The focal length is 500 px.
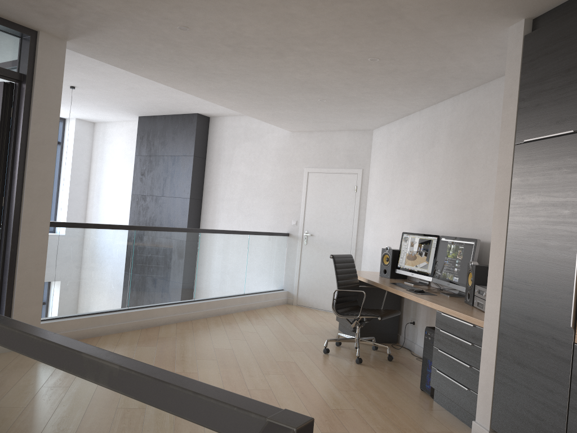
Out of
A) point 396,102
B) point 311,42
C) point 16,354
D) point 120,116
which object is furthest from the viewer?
point 120,116

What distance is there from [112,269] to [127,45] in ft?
7.23

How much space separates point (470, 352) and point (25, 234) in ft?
12.0

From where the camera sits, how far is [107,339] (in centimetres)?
483

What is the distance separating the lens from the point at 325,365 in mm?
4593

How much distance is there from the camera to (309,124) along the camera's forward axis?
722cm

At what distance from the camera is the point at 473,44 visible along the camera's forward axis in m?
3.66

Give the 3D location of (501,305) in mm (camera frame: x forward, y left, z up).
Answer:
(3129, -1335, -556)

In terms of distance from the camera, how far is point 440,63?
4.12 meters

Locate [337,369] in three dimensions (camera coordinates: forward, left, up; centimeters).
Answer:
(450, -44, -138)

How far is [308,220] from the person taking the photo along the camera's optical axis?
7674 millimetres

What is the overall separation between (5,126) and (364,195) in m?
4.61

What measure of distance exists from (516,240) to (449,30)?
151 cm

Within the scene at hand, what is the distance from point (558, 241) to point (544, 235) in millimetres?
108

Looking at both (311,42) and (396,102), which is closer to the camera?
(311,42)

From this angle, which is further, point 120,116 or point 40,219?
point 120,116

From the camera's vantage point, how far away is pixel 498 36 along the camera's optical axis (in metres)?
3.47

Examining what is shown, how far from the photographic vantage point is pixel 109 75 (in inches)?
262

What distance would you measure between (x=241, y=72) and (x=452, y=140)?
2.21m

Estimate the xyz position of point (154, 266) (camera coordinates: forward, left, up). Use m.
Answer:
(5.58, 1.49, -0.56)

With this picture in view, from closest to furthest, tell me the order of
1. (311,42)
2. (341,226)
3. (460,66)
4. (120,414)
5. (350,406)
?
(120,414) < (350,406) < (311,42) < (460,66) < (341,226)

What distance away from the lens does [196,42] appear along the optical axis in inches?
163

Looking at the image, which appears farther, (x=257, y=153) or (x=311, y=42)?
(x=257, y=153)
